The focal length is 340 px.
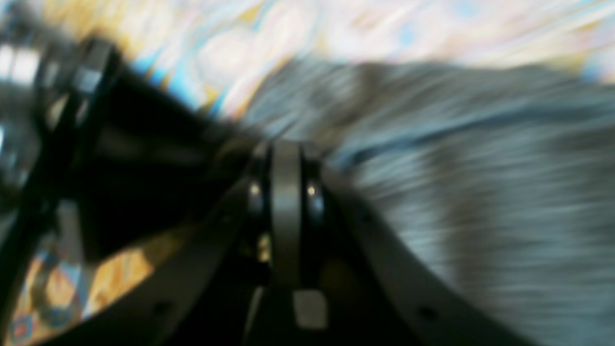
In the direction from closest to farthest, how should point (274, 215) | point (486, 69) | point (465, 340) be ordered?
point (465, 340)
point (274, 215)
point (486, 69)

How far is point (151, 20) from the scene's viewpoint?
0.700 ft

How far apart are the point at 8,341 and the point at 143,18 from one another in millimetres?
208

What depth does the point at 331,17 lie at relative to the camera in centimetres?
19.1

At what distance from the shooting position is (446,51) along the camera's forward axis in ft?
0.575

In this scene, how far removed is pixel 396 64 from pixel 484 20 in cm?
4.9

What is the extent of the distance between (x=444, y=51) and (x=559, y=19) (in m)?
0.053

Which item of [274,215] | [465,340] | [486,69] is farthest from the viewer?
[486,69]

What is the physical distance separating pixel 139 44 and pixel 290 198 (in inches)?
6.93

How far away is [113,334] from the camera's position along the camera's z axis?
49mm

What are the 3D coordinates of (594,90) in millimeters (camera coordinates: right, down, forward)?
(124, -35, 153)

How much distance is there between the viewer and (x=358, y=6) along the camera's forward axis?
0.190m

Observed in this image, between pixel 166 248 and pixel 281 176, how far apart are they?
0.108 metres

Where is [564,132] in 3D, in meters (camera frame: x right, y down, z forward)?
(0.105, -0.016, 0.144)

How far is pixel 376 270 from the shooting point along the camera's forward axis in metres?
0.066

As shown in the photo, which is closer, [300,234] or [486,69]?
[300,234]

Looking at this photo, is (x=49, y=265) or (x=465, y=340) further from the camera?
(x=49, y=265)

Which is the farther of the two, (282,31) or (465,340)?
(282,31)

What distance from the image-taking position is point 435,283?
6.4 cm

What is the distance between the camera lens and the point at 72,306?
0.177 metres

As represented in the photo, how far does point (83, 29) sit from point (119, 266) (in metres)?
0.161

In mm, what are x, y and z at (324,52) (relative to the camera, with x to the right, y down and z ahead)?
(9, -65, 186)

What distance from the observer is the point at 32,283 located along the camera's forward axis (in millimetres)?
186
